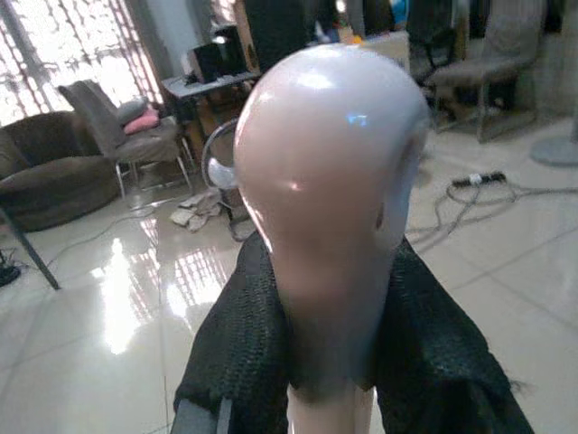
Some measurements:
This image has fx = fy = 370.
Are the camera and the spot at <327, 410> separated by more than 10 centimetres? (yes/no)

no

